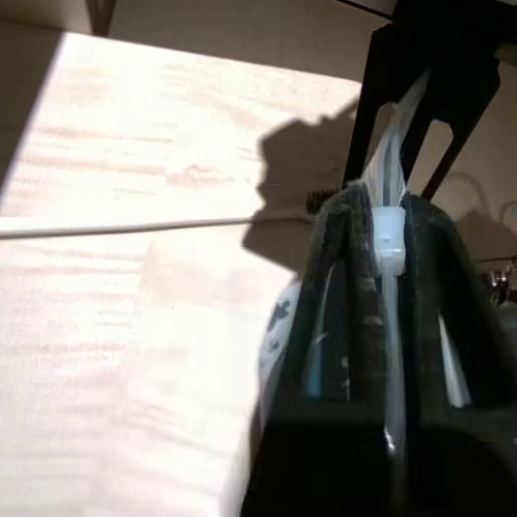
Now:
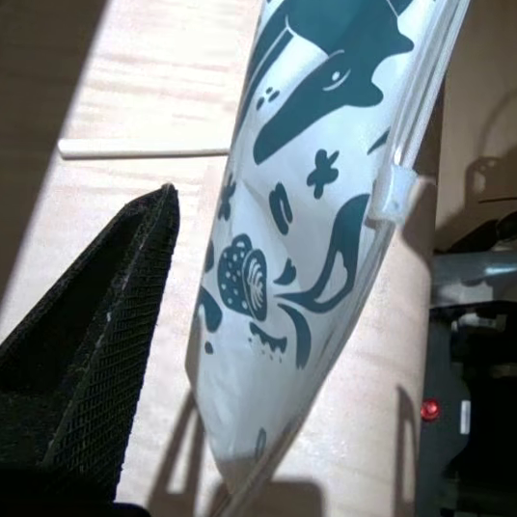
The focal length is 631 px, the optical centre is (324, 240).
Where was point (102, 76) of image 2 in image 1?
[39, 151]
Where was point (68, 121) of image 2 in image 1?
[0, 198]
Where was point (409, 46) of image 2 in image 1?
moved
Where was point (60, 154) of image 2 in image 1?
out of view
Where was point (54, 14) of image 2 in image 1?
out of view
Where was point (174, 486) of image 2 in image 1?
out of view
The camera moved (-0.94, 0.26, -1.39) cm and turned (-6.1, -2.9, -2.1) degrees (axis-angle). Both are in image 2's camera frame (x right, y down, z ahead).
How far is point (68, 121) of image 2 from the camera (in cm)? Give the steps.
Match in image 1: (0, 198)
Lens distortion: small
Without the rotation = (0, 198) rotated by (6.1, 2.9, 2.1) degrees = (38, 120)
Shift in x = 38 − 68 = -30 px
Pixels from centre = 38 − 324 = -286 px
Depth = (focal length × move right − pixels from centre × move ahead) / shift = (631 × (-0.94) − (-286) × (-1.39)) / (-30) = (-593.14 − 397.54) / (-30) = -990.68 / (-30) = 33.0 cm
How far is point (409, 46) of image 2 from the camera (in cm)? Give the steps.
Match in image 1: it moved, so can't triangulate
Depth ≈ 14.2 cm
